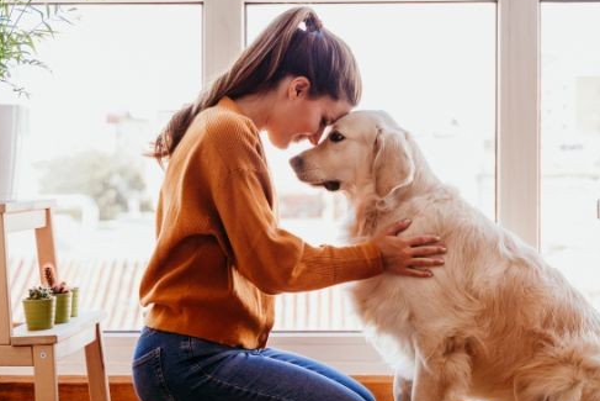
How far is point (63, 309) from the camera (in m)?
2.42
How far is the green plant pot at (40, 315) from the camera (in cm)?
232.8
